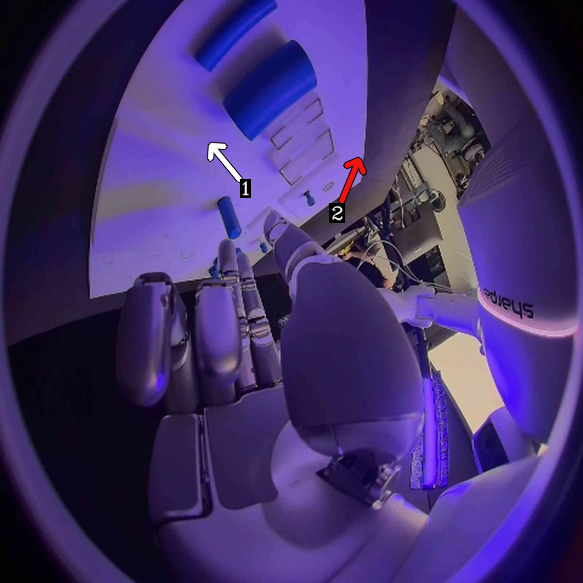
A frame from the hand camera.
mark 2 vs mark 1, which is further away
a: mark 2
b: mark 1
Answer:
a: mark 2
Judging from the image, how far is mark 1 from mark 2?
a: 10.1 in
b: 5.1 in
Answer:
a: 10.1 in
